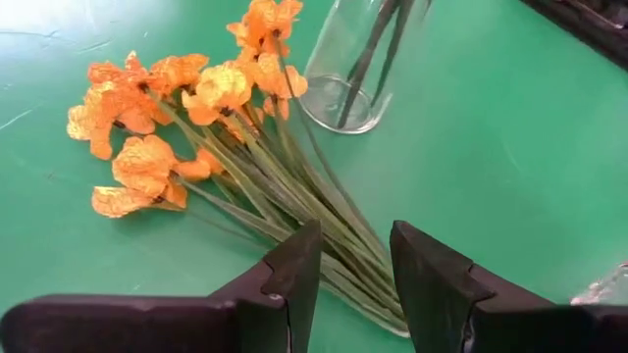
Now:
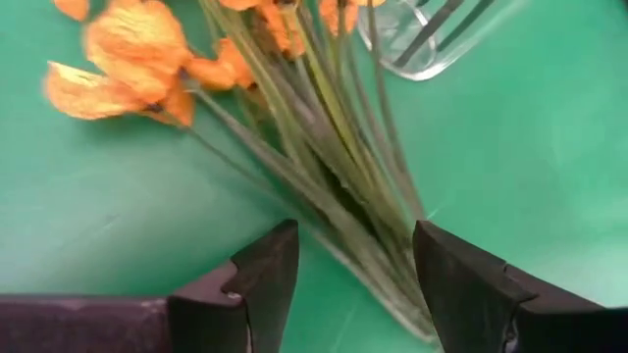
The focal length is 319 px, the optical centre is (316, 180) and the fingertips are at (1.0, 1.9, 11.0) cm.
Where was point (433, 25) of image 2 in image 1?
[356, 85]
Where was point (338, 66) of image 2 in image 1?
[285, 144]
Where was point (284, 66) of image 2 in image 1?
[246, 153]
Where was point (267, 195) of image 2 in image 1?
[254, 247]
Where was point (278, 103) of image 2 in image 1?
[241, 177]
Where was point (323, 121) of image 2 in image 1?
[279, 185]
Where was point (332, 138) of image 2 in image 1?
[289, 196]
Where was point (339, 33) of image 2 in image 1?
[278, 122]
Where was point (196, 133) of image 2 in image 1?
[193, 213]
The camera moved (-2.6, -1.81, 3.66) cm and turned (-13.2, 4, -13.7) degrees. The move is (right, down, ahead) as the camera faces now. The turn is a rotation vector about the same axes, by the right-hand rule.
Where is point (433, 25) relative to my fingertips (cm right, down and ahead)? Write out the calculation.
In image 1: (356, 85)
Lens distortion: small
Without the rotation = (356, 85) rotated by (13.2, -4, 13.7) degrees = (369, 11)
Shift in x = 369 − 433 = -64 px
Pixels from centre = 369 − 316 = 53 px
Depth = (focal length × move right − pixels from centre × move ahead) ÷ shift = (319 × (-2.6) − 53 × 3.66) ÷ (-64) = (-829.4 − 193.98) ÷ (-64) = -1023.38 ÷ (-64) = 16.0 cm
Right of the camera = (x − centre x) × depth ÷ focal length = (433 − 316) × 16.0 ÷ 319 = 5.9 cm
Down from the camera = (y − centre y) × depth ÷ focal length = (25 − 180) × 16.0 ÷ 319 = -7.8 cm
From the fingertips = (right, down, depth) − fingertips = (5.9, -7.8, 16.0) − (1.0, 1.9, 11.0) = (4.9, -9.7, 5.0) cm
Between the fingers? no
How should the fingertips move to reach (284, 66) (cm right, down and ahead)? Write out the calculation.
In image 1: (246, 153)
Lens distortion: small
Without the rotation = (246, 153) rotated by (13.2, -4, 13.7) degrees = (236, 55)
Shift in x = 236 − 284 = -48 px
Pixels from centre = 236 − 316 = -80 px
Depth = (focal length × move right − pixels from centre × move ahead) ÷ shift = (319 × (-2.6) − (-80) × 3.66) ÷ (-48) = (-829.4 − (-292.8)) ÷ (-48) = -536.6 ÷ (-48) = 11.2 cm
Right of the camera = (x − centre x) × depth ÷ focal length = (284 − 316) × 11.2 ÷ 319 = -1.1 cm
Down from the camera = (y − centre y) × depth ÷ focal length = (66 − 180) × 11.2 ÷ 319 = -4.0 cm
From the fingertips = (right, down, depth) − fingertips = (-1.1, -4.0, 11.2) − (1.0, 1.9, 11.0) = (-2.1, -5.9, 0.2) cm
Between the fingers? no
